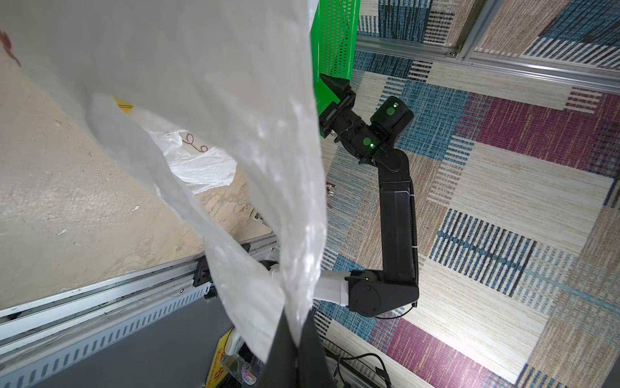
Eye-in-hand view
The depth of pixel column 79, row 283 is 296 millimetres.
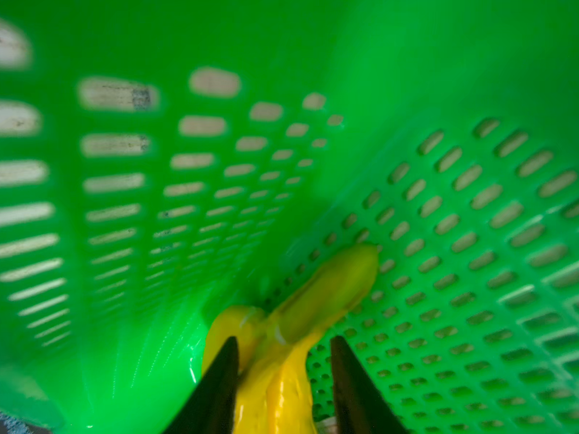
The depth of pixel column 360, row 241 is 104 millimetres.
